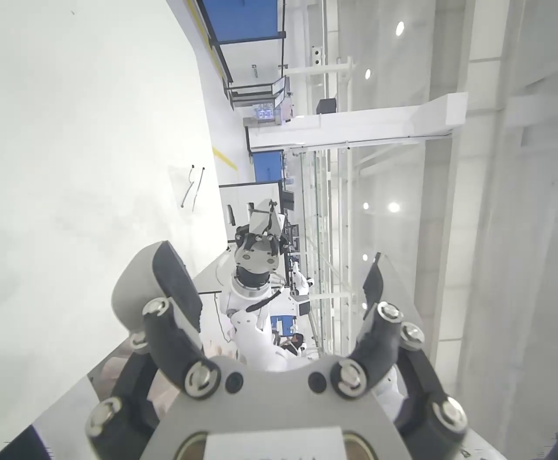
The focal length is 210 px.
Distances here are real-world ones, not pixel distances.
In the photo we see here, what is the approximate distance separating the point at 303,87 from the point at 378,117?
78.39 inches

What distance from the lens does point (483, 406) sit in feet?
6.997

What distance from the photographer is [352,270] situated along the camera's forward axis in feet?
14.991

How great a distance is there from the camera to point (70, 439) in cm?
19.3

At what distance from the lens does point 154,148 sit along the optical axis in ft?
1.118

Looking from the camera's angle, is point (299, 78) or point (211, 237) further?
point (299, 78)

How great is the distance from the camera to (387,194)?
3316mm

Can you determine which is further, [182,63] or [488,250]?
[488,250]

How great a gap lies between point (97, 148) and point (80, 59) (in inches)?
3.74

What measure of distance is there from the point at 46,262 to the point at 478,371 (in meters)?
3.686

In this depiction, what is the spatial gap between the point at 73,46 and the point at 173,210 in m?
0.247

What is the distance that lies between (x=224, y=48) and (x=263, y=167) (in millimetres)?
1990

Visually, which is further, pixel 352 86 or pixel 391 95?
pixel 352 86

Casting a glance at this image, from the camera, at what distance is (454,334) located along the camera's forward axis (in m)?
2.437

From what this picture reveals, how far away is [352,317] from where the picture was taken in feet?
15.029

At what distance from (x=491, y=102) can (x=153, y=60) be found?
112.97 inches

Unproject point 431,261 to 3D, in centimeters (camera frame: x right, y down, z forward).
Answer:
(217.4, 25.6, 271.7)

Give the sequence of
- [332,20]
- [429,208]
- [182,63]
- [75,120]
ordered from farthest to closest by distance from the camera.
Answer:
[332,20] > [429,208] > [182,63] > [75,120]

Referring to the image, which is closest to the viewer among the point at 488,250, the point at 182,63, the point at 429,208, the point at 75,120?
the point at 75,120

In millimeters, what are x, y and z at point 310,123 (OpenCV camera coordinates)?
(519, -1648, 2766)

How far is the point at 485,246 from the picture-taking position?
81.04 inches

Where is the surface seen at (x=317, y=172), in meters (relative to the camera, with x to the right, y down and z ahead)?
(1.027, -1.640, 4.678)

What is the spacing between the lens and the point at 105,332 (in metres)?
0.216
